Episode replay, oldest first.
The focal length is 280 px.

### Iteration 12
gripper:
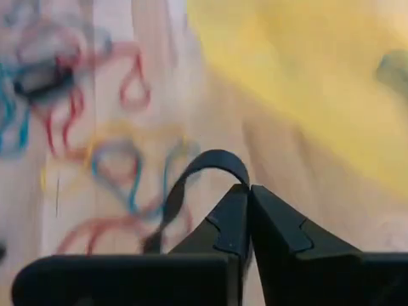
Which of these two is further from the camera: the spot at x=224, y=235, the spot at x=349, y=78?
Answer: spot at x=349, y=78

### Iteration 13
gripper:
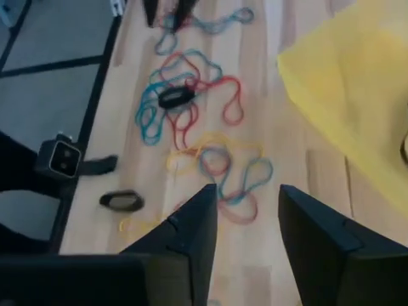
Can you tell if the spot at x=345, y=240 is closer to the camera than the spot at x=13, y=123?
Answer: Yes
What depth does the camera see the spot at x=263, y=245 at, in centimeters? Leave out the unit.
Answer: 30.1
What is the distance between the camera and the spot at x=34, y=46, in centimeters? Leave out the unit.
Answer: 209.3
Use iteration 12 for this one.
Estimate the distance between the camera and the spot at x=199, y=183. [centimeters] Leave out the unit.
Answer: 23.2
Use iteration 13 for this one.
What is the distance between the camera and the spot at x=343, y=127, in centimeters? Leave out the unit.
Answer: 26.0
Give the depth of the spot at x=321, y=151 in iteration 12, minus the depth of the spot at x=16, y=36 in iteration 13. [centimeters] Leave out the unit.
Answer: -199.0
